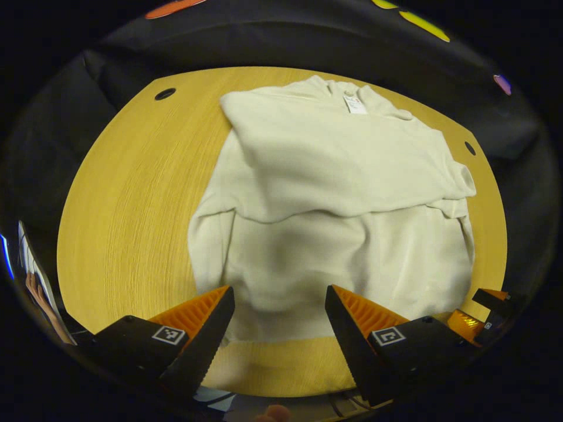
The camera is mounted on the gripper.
The surface at (297, 100) lies at a distance from the surface at (383, 317) of about thirty-one centimetres.
From the viewpoint of this photo, the surface at (194, 312) is nine centimetres away.
Judging by eye, the surface at (329, 268) is eighteen centimetres from the camera.
In terms of distance to the camera, between the surface at (419, 324) and the surface at (297, 100) the larger belongs to the surface at (297, 100).
Of the surface at (296, 205) and the surface at (349, 332), the one with the larger depth is the surface at (296, 205).
From the lens, the surface at (383, 317) is about eight centimetres away.
The distance of the surface at (194, 312) from the surface at (419, 324) is about thirteen centimetres.
